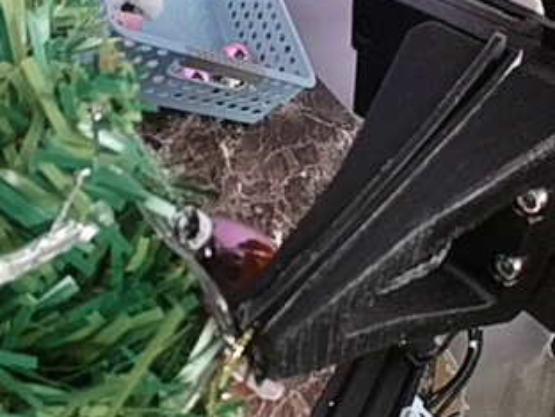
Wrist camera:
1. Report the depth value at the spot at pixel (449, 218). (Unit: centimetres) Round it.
11
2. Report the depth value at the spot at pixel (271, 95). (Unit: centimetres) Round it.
54
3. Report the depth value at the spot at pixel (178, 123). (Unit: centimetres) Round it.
52
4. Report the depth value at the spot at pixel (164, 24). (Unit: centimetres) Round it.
58
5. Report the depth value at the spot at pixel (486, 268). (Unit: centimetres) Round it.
14
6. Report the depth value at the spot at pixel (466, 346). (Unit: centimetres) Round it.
61
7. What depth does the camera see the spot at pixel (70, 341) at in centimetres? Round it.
9
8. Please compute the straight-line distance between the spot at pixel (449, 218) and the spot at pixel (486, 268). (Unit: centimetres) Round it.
4
